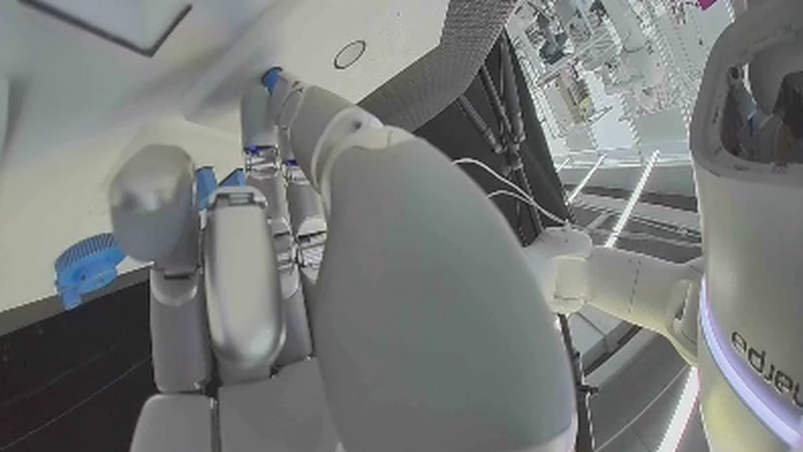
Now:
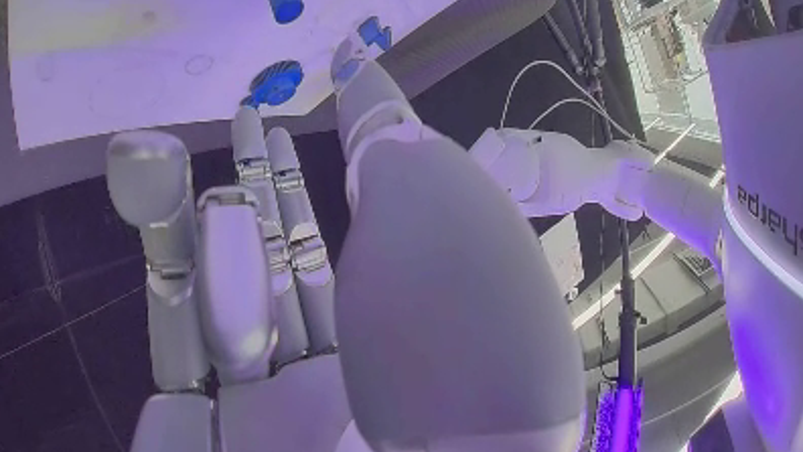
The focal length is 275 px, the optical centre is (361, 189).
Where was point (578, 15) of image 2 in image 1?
[495, 93]
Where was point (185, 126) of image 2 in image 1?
[3, 311]
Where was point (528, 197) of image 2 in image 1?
hidden
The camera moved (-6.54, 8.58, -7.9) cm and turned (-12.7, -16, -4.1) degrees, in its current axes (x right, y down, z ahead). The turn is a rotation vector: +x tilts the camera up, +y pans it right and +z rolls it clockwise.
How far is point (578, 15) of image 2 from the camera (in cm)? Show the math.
Match in image 1: (495, 93)
Lens distortion: too large to triangulate
Estimated depth: about 60.9 cm
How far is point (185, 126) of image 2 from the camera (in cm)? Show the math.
Match in image 1: (3, 311)
Lens distortion: too large to triangulate
Estimated depth: about 27.1 cm
